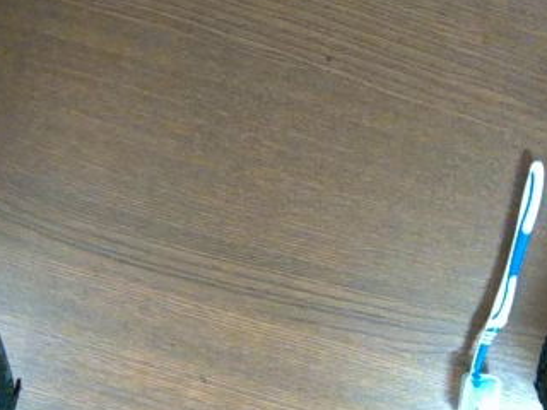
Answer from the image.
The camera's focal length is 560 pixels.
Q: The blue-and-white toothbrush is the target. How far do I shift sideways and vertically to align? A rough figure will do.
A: 140 millimeters to the right and 253 millimeters down
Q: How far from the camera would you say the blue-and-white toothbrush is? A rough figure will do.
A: Approx. 391 millimeters
